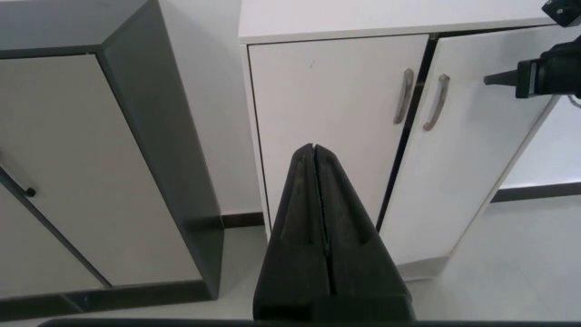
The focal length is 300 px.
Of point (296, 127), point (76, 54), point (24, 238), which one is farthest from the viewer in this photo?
point (24, 238)

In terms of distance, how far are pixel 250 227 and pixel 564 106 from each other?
1052mm

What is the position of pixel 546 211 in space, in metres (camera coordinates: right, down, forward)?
(0.929, 0.150, 1.063)

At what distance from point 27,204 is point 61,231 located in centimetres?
8.7

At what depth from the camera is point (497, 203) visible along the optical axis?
108.1cm

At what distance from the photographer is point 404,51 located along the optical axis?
1.327ft

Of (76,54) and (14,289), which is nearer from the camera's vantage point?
(76,54)

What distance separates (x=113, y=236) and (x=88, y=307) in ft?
1.372

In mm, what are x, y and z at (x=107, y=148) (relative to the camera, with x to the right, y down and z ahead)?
(-281, -32, 468)

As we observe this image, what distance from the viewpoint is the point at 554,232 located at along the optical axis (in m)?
1.010

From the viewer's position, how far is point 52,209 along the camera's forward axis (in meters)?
0.558

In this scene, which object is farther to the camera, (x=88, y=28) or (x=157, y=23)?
(x=157, y=23)

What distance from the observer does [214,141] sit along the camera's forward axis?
82.1 cm

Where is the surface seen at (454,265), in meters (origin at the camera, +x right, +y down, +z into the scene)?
(0.527, 0.305, 0.942)

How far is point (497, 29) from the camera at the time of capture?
40.2 centimetres

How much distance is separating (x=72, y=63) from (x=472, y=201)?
0.758 metres

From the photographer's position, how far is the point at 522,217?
1047mm

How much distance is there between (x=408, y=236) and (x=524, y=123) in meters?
0.354

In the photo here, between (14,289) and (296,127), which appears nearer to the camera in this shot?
(296,127)

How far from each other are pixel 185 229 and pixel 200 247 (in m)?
0.124

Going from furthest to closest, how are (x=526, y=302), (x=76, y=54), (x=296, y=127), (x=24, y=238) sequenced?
(x=526, y=302) > (x=24, y=238) > (x=296, y=127) > (x=76, y=54)

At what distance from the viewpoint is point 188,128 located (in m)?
0.719

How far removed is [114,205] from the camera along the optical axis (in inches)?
22.11
